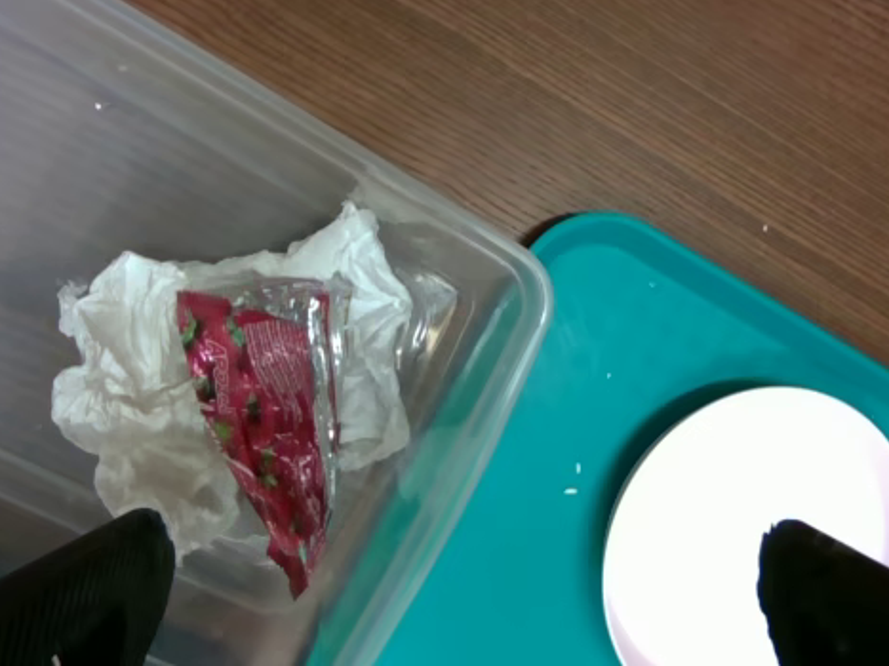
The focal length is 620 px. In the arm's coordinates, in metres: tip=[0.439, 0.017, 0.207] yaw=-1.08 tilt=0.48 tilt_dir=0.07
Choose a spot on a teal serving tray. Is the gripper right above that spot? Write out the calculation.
Teal serving tray: pixel (667, 335)
Spot straight below the gripper: (382, 393)
Error right in the picture ≈ 0.153 m
Error up in the picture ≈ 0.024 m
Picture right, in the arm's axes = (cos(yaw), sin(yaw)) = (cos(-1.08), sin(-1.08)) = (0.471, -0.882)
Picture up, in the arm's axes = (-sin(yaw), cos(yaw)) = (0.882, 0.471)
Move = error right · picture right + error up · picture up = 0.153 · (0.471, -0.882) + 0.024 · (0.882, 0.471) = (0.093, -0.124) m
Goal = tip + move = (0.439, 0.017) + (0.093, -0.124) = (0.532, -0.107) m
Length of the move = √(0.093² + (-0.124)²) = 0.155 m
Lined up (within 0.02 m)? 0.155 ≥ 0.02, so no
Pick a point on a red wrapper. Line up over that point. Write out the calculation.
Red wrapper: pixel (261, 332)
Spot straight below the gripper: (382, 393)
Error right in the picture ≈ -0.047 m
Error up in the picture ≈ 0.027 m
Picture right, in the arm's axes = (cos(yaw), sin(yaw)) = (cos(-1.08), sin(-1.08)) = (0.471, -0.882)
Picture up, in the arm's axes = (-sin(yaw), cos(yaw)) = (0.882, 0.471)
Move = error right · picture right + error up · picture up = -0.047 · (0.471, -0.882) + 0.027 · (0.882, 0.471) = (0.002, 0.054) m
Goal = tip + move = (0.439, 0.017) + (0.002, 0.054) = (0.441, 0.071) m
Length of the move = √(0.002² + 0.054²) = 0.054 m
Lined up before moving (within 0.02 m)? 0.054 ≥ 0.02, so no
